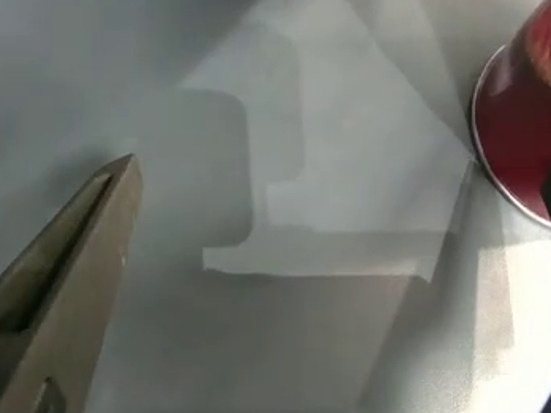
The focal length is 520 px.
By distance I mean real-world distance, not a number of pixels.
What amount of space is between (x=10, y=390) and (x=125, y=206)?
2.08 inches

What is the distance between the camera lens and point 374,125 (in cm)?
15.3

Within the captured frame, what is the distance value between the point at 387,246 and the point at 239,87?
64 mm

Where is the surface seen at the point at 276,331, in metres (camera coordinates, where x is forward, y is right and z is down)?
(0.138, 0.000, 0.033)

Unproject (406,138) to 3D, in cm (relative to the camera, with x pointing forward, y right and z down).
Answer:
(15.2, 3.9, -2.0)

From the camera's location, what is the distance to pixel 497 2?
163 mm

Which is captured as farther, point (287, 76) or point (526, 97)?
point (287, 76)

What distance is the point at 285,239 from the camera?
0.14 meters

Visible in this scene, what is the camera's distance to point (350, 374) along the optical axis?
13.5cm

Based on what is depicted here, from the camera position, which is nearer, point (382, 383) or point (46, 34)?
point (382, 383)

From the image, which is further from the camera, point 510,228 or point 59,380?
point 510,228

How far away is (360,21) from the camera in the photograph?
162mm

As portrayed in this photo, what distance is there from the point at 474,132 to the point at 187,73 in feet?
0.29

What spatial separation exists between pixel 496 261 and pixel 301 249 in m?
0.06

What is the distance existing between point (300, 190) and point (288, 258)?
20 millimetres

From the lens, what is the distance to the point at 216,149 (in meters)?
0.15

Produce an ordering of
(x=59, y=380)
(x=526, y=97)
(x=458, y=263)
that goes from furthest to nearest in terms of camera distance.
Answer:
(x=458, y=263), (x=526, y=97), (x=59, y=380)

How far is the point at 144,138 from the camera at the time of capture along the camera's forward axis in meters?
0.15

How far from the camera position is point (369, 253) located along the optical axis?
0.469ft

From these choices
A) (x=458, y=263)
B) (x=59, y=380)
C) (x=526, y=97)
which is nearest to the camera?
(x=59, y=380)

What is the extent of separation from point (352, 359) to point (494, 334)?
4.0 cm

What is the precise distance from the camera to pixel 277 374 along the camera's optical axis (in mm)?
135

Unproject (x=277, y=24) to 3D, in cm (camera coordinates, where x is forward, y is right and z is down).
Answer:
(16.2, 0.1, -5.7)
